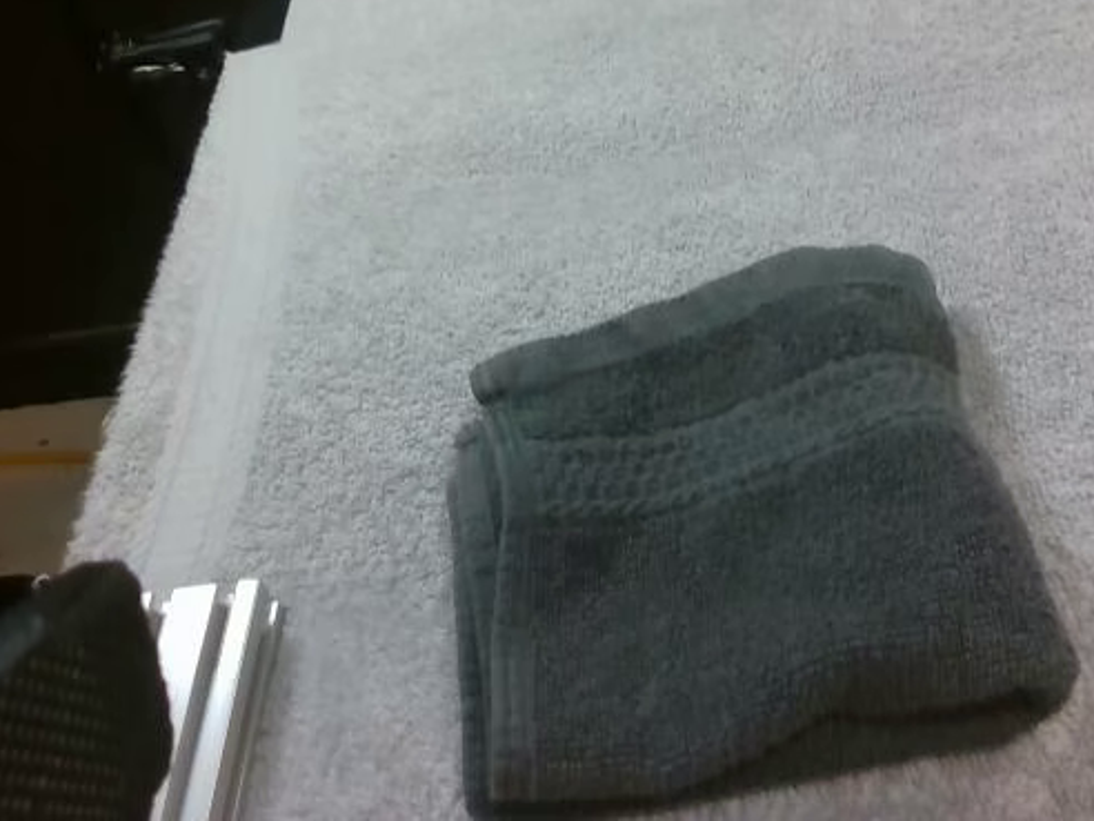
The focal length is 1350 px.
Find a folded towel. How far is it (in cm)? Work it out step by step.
Pixel: (750, 535)
Edge pixels: (454, 595), (990, 459)
Size in pixels = √((990 − 454)² + (595 − 459)²) = 553 px
True size ≈ 14.2 cm
Distance = focal length × true size / size in pixels = 1350 × 14.2 / 553 = 34.7 cm
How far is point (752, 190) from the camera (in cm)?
45.7
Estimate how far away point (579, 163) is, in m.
0.486
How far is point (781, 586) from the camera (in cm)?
32.4
